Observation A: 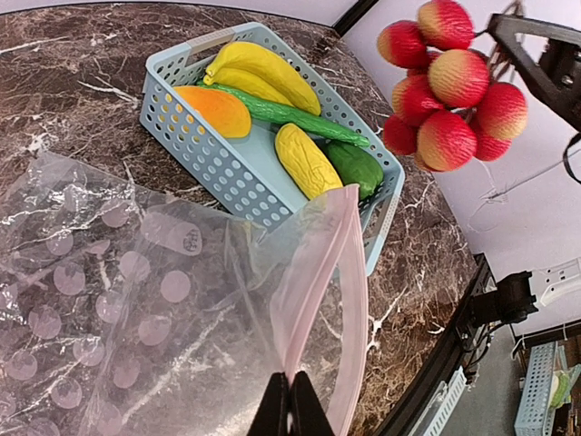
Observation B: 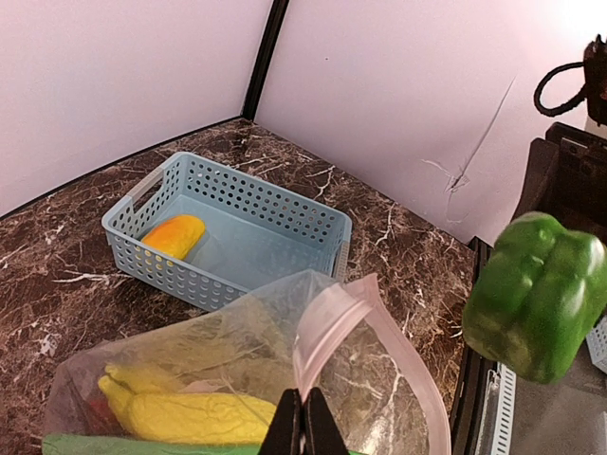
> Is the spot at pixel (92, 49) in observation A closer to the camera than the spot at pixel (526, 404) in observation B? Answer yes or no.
Yes.
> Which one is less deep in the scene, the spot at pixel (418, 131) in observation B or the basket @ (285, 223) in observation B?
The basket @ (285, 223) in observation B.
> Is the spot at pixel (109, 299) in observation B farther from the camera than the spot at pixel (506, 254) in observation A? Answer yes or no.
No.
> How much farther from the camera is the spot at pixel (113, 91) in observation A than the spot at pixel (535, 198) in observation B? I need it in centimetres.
15.4 cm.
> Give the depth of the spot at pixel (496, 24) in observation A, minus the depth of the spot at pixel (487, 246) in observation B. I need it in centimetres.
-60.8 cm.
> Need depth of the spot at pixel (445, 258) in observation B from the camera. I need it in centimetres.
About 64.5 cm.
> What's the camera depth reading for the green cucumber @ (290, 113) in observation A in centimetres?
About 37.4 cm.
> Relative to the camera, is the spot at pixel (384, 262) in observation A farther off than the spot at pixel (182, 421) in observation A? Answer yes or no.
Yes.
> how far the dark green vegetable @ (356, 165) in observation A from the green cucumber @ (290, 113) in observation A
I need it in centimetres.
About 10.5 cm.
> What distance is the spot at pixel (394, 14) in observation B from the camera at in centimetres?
About 61.6 cm.
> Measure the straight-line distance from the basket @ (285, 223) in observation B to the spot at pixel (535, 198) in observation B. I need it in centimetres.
About 40.6 cm.
